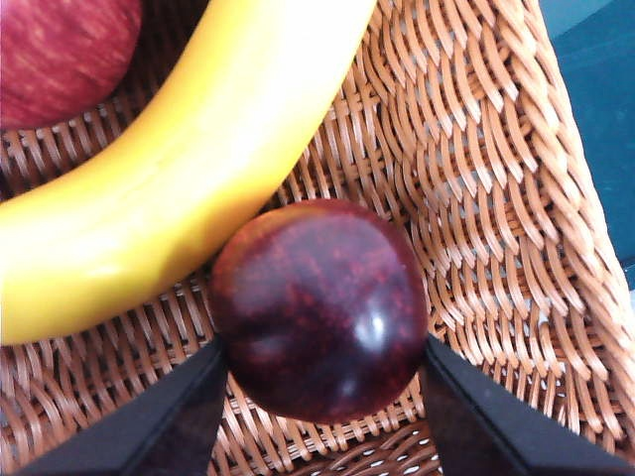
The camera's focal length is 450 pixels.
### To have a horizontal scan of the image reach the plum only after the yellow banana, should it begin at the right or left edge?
Left

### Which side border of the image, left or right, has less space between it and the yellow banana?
Left

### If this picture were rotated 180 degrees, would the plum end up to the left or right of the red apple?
Left

